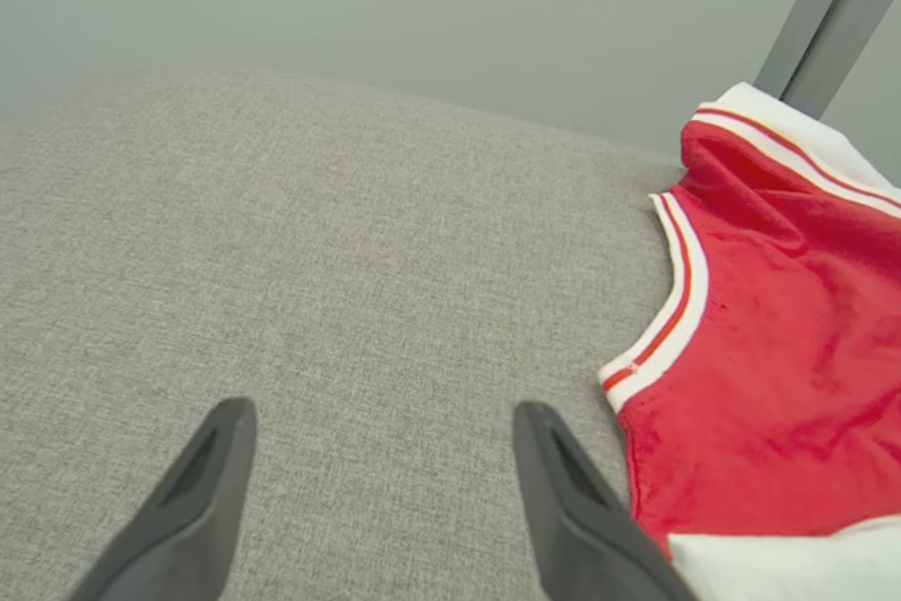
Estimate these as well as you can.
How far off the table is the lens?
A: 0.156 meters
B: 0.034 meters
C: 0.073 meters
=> A
